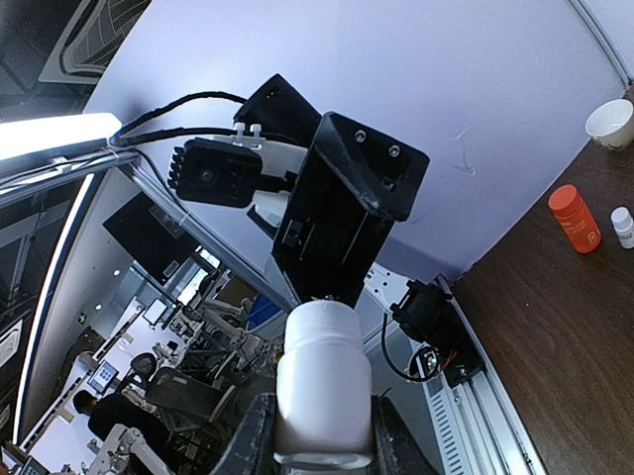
Compute the depth of the point at 401,293 in camera coordinates. (Unit: cm) Number only.
Answer: 52.0
Is it the case that the point at 302,81 lies farther from the camera than the point at 557,369?
Answer: Yes.
Please tell me whether the point at 171,309 or the point at 272,54 is farther from the camera.
Answer: point at 171,309
Please tell me the depth of the point at 585,80 as seen from the camera. (Unit: cm) Number only.
Answer: 57.0
Is the point at 314,462 less than 16 cm away from where the picture was taken?
Answer: Yes.
